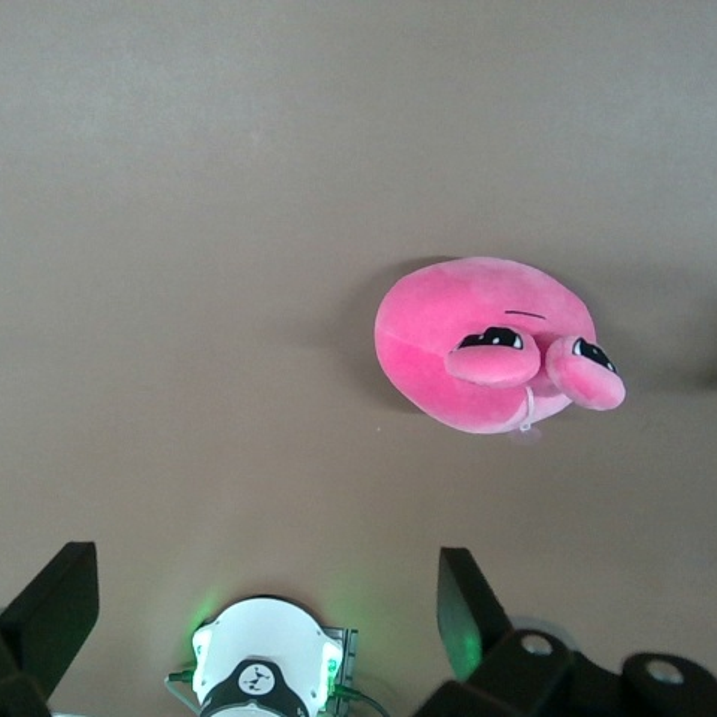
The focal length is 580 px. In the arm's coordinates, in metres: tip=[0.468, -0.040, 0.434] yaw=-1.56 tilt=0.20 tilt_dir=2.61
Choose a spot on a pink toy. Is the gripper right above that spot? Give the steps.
Pink toy: at (484, 339)
Where the gripper would land: (338, 315)
Offset right in the image ≈ 0.113 m
Offset up in the image ≈ 0.011 m, after correcting for the viewing angle (in raw pixels, the point is below the landing spot)
Image right, in the arm's axes = (cos(yaw), sin(yaw)) = (cos(-1.56), sin(-1.56)) = (0.011, -1.000)
Image up, in the arm's axes = (-sin(yaw), cos(yaw)) = (1.000, 0.011)
Move = offset right × image right + offset up × image up = 0.113 × (0.011, -1.000) + 0.011 × (1.000, 0.011) = (0.012, -0.113) m
New position = tip + move = (0.468, -0.040) + (0.012, -0.113) = (0.480, -0.153) m
Distance to move = √(0.012² + (-0.113)²) = 0.114 m
Lined up (within 0.02 m)? 0.114 ≥ 0.02, so no
